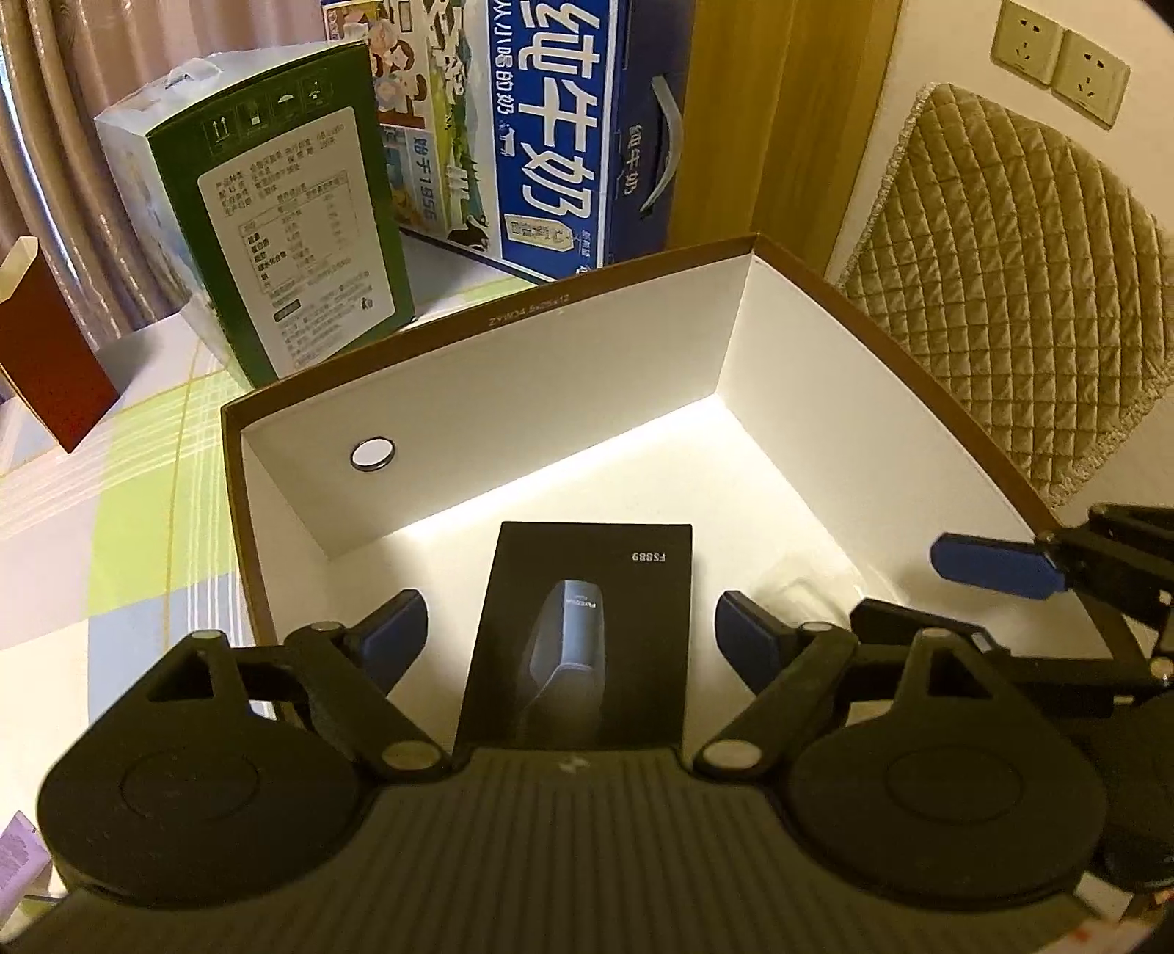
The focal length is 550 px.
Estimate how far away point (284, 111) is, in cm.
19.5
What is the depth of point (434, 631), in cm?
23.4
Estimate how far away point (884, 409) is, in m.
0.21
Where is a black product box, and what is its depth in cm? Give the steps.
Location: (580, 654)
Endpoints: (478, 635), (688, 638)
Span in the image = sqrt((688 - 478)^2 + (638 - 635)^2) = 210 px
Physical span: about 7.6 cm
Depth = focal length * physical span / span in the image = 550 * 7.6 / 210 = 19.9 cm
